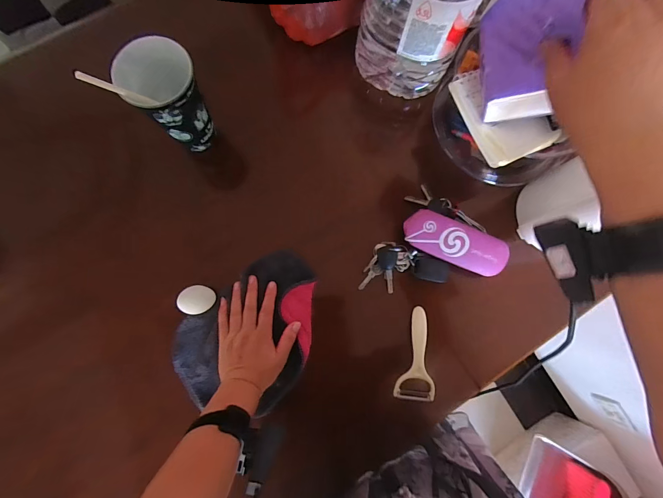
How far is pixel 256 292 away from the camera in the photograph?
0.493 meters

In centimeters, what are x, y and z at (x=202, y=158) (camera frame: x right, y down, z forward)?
(-23.6, -16.5, 59.3)

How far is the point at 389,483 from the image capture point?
0.382 metres

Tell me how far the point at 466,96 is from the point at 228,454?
0.532 m

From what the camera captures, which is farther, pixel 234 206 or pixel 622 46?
pixel 234 206

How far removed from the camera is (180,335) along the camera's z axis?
485 millimetres

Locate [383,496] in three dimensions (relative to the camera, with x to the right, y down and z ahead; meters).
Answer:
(0.059, 0.277, 0.363)

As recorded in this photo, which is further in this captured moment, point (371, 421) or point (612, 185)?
point (371, 421)

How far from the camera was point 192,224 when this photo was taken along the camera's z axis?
22.58 inches

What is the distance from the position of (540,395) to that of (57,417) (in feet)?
4.485

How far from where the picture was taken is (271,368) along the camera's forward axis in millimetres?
454

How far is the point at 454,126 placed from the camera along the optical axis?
543 mm

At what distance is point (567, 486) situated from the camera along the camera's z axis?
0.936 m

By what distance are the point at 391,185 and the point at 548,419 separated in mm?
1003

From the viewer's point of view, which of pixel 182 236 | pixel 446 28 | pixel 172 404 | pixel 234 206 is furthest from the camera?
pixel 234 206

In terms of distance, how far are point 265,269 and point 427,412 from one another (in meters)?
0.354

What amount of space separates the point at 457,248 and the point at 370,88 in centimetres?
32.6

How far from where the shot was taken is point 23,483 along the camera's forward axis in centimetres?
45.2

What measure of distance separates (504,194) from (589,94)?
36.0 centimetres

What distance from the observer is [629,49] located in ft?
0.718

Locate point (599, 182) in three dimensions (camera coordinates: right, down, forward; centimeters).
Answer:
(20.3, -5.0, 24.5)

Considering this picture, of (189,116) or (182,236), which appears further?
(182,236)

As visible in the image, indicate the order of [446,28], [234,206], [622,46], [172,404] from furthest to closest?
[234,206]
[172,404]
[446,28]
[622,46]
